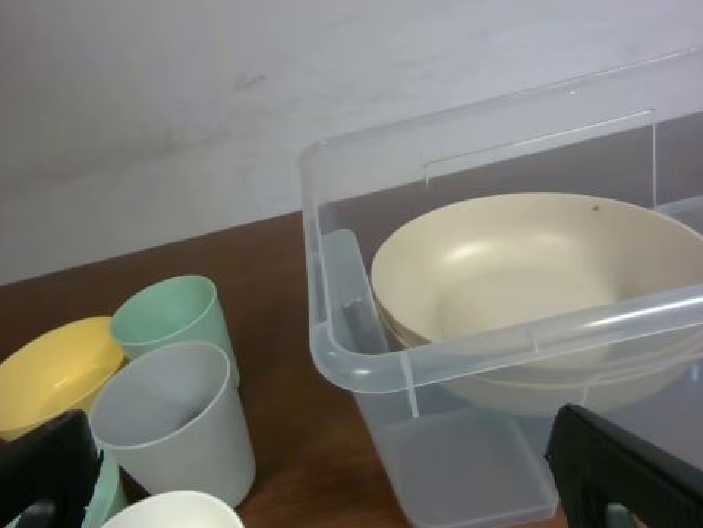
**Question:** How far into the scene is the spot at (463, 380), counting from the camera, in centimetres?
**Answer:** Maybe 18.2 cm.

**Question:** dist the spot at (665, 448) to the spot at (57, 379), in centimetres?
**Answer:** Estimated: 43.3 cm.

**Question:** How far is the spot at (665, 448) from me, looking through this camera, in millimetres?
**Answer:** Around 225 mm.

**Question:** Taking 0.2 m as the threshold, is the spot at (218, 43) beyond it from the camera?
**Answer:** Yes

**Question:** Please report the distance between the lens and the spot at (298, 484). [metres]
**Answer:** That's 0.282 m.

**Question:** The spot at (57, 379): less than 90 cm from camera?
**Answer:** Yes

